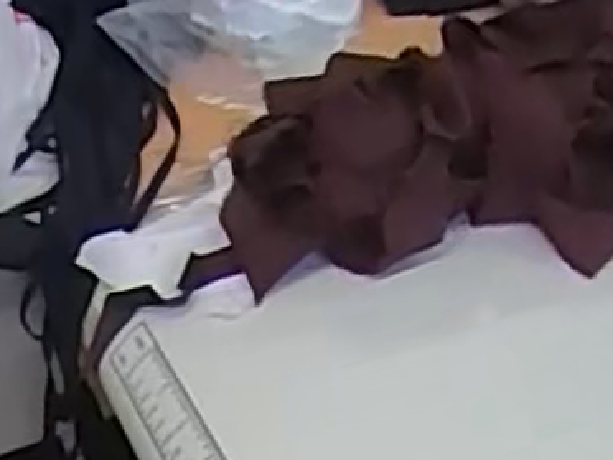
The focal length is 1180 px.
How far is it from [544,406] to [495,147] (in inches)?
4.89

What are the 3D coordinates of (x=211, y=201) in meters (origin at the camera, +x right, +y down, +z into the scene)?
(-0.046, -0.014, 0.574)

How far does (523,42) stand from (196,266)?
218mm

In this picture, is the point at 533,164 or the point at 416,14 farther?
the point at 416,14

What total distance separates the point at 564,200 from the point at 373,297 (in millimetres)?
98

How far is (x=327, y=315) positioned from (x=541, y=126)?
136mm

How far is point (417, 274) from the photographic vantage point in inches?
21.86

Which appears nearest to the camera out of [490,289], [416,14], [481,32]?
[490,289]

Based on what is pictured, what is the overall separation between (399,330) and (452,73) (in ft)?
0.44

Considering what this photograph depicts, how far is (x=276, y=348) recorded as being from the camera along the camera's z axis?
1.778ft

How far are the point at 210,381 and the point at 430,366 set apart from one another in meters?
0.10

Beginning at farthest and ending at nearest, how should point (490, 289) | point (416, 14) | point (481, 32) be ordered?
1. point (416, 14)
2. point (481, 32)
3. point (490, 289)

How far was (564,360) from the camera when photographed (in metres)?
0.56

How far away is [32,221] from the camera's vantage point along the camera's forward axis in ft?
1.97

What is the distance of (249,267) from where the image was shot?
56.0 cm

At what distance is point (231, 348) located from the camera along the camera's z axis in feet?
1.77

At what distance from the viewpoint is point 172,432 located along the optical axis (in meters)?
0.49

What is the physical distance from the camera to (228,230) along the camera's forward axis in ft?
1.83

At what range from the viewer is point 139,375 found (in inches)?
20.86

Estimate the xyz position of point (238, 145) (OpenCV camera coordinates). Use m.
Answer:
(-0.034, -0.041, 0.574)

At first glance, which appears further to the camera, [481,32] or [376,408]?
[481,32]

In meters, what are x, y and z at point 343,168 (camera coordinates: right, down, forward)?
(0.017, -0.028, 0.550)
